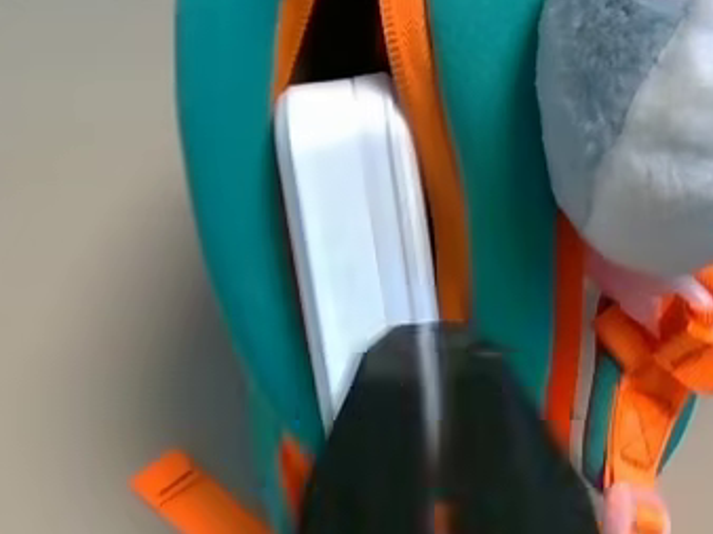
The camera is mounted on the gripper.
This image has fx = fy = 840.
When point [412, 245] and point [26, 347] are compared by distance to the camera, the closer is point [412, 245].
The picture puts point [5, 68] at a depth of 55.4cm.
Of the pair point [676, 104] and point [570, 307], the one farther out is point [570, 307].
